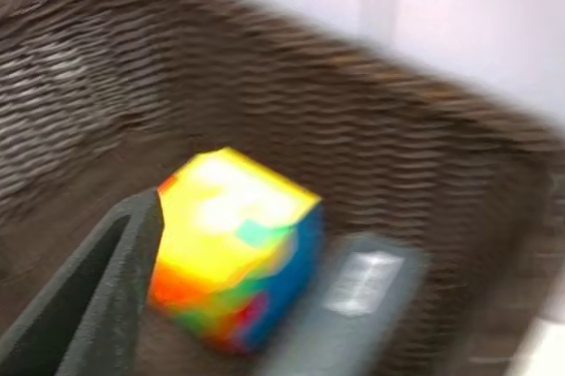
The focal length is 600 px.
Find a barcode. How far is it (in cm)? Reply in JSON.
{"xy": [369, 269], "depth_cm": 28.4}
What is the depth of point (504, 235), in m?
0.244
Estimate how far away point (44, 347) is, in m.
0.082
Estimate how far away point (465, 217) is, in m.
0.266
